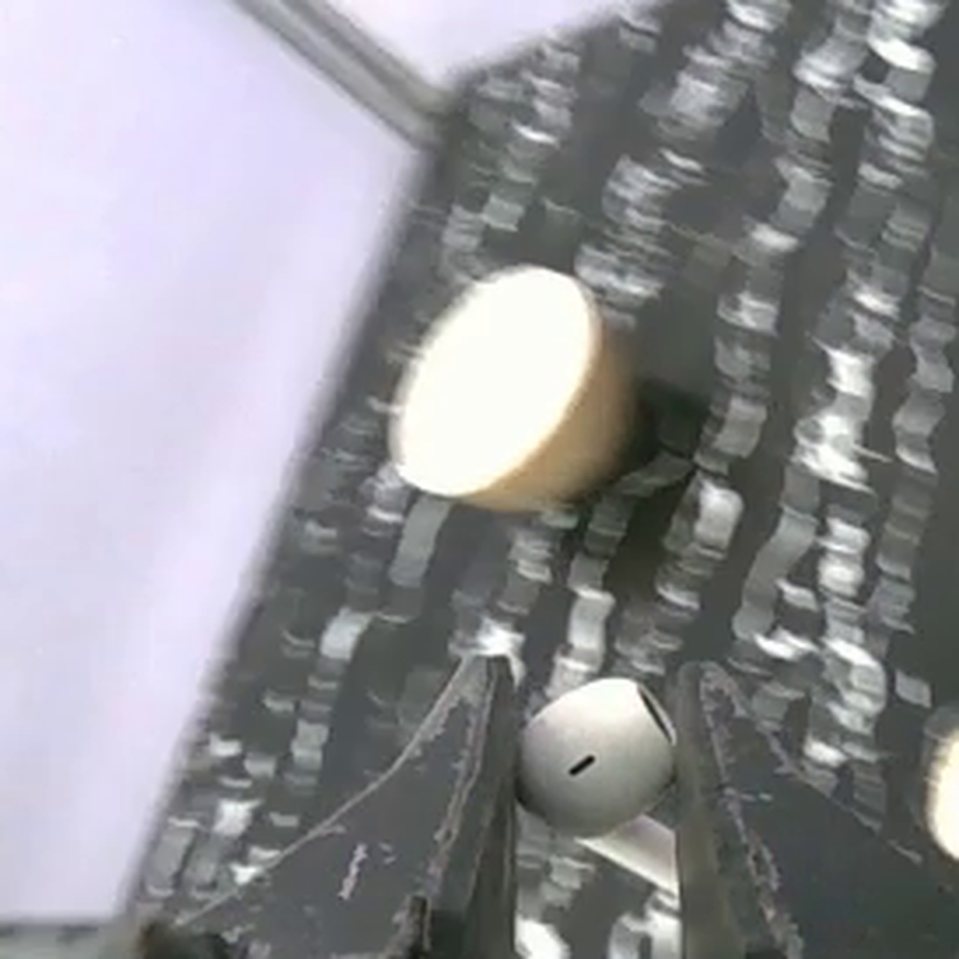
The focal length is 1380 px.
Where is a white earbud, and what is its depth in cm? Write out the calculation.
Position in the image: (596, 747)
Edge pixels: (591, 684), (599, 852)
Size in pixels = √((599 - 591)² + (852 - 684)²) = 168 px
True size ≈ 1.8 cm
Depth = focal length × true size / size in pixels = 1380 × 1.8 / 168 = 14.8 cm
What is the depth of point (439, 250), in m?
0.840
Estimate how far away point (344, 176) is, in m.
0.911
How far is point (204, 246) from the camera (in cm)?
83.9
